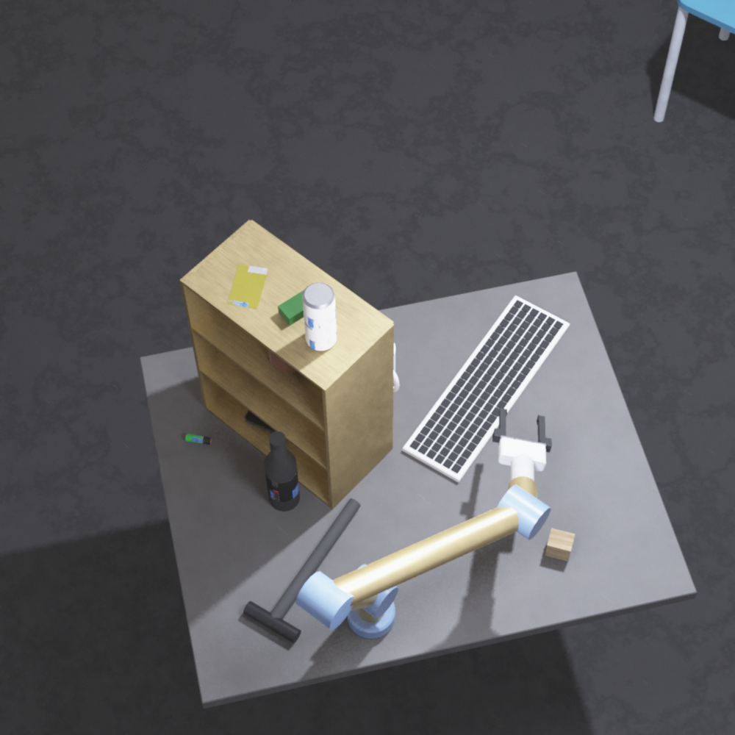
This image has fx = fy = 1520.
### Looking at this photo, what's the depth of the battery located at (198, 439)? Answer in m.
2.99

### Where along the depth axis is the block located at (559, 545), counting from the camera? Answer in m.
2.83

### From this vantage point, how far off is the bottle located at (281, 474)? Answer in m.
2.80

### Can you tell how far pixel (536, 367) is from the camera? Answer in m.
3.08

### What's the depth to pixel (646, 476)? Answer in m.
2.96

